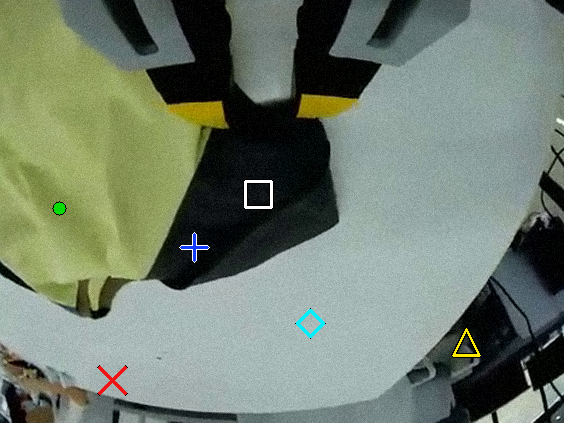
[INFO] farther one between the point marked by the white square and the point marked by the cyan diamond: the point marked by the cyan diamond
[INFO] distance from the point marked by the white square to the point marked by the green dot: 6 inches
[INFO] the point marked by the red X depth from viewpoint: 18 inches
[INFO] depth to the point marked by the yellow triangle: 52 inches
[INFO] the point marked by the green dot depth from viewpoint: 5 inches
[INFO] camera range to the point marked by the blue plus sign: 6 inches
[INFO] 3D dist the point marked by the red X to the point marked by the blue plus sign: 26 inches
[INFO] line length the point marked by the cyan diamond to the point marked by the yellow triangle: 74 inches
